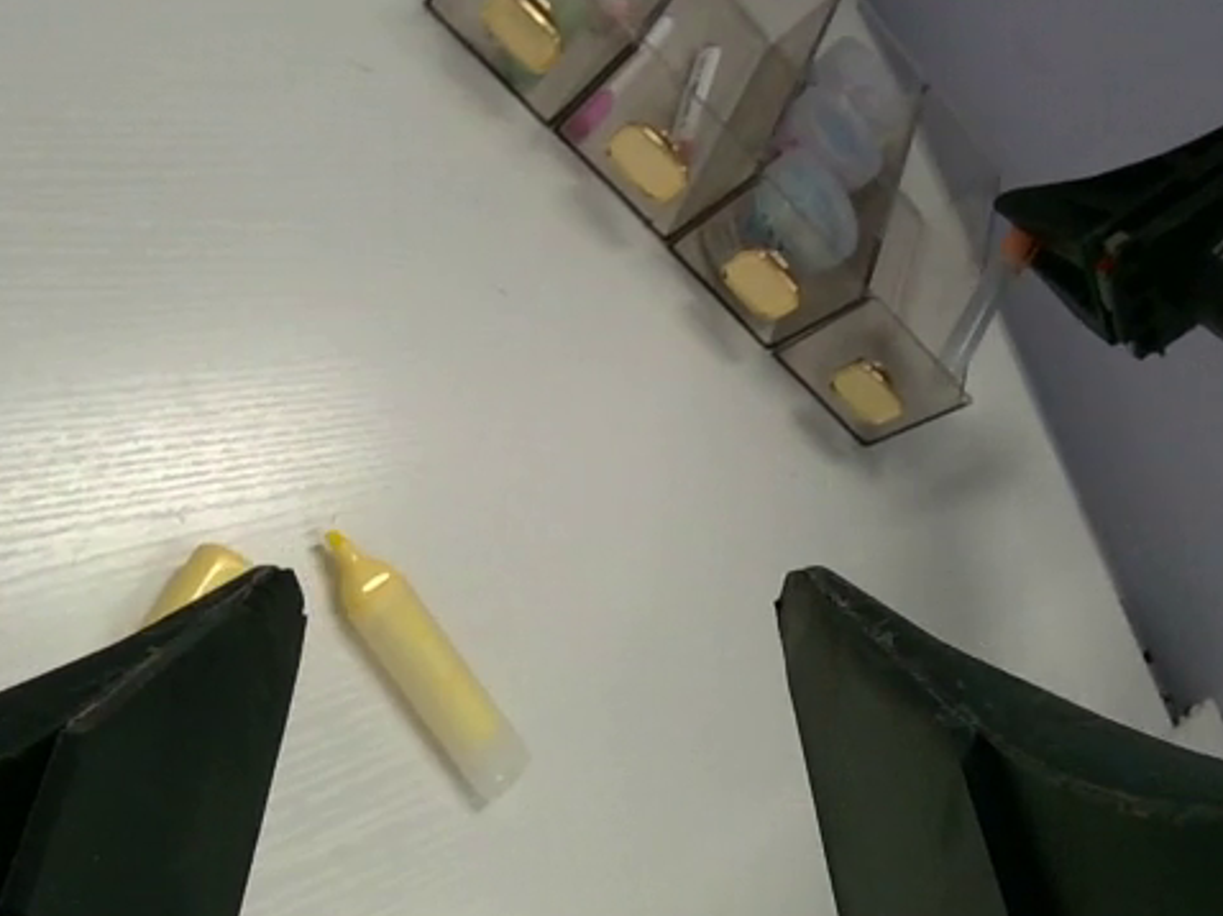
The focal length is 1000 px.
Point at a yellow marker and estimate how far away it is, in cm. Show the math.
Position in the image: (420, 669)
Edges: (328, 536), (511, 783)
Apparent size = sqrt((511 - 328)^2 + (783 - 536)^2) = 307 px
True size: about 10.3 cm
Distance from the camera = focal length * true size / apparent size = 1000 * 10.3 / 307 = 33.6 cm
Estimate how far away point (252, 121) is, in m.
0.368
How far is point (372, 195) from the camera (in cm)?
39.1
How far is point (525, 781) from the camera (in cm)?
34.7
